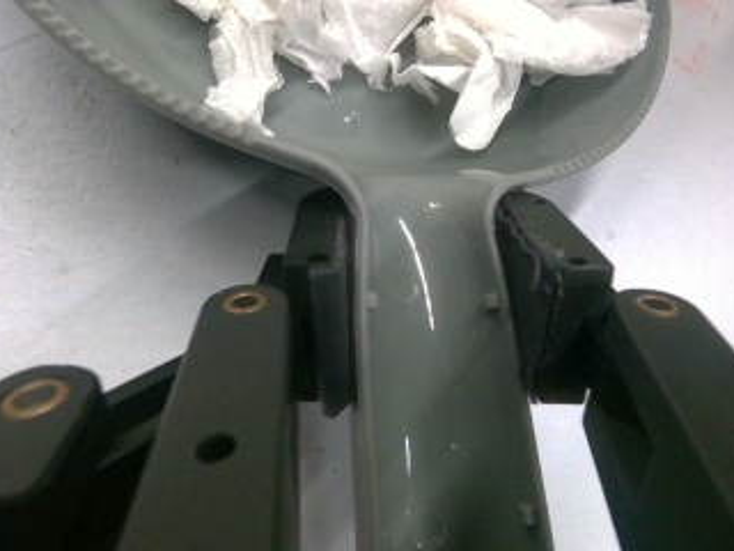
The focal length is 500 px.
(1) Give the 3D distance separating point (498, 370) and point (629, 435). Roughly is fine. Spell it out.
Solution: twenty-one millimetres
(2) I want the one farther from the camera, point (563, 476) or point (629, 435).
Solution: point (563, 476)
(3) Which lies at the greater depth: point (237, 329) or point (597, 526)?
Solution: point (597, 526)
(4) Estimate the camera's range to point (498, 370). Roughly is fine. Spell it out.
Solution: eighty-one millimetres
(5) Give me the direct distance from point (462, 370) to point (625, 301). Roughly is fine. Spell it out.
Solution: twenty-eight millimetres
(6) Depth to point (625, 301), please. Roughly is fine. Spell it out.
Solution: seventy-six millimetres
(7) the depth at point (462, 370)? Roughly is fine. Spell it out.
Solution: eighty-one millimetres
